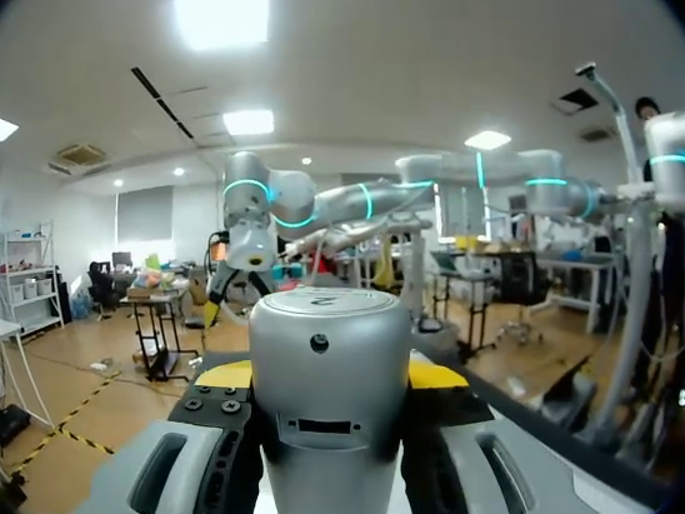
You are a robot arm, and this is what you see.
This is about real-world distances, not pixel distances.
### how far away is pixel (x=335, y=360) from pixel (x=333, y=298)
2.4cm.

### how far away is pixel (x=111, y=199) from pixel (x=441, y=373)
601.2cm.

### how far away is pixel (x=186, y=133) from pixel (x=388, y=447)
380.4cm.

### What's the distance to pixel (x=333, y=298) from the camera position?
8.6cm.

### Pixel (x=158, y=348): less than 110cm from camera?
No.

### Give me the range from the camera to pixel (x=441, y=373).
8.9cm.

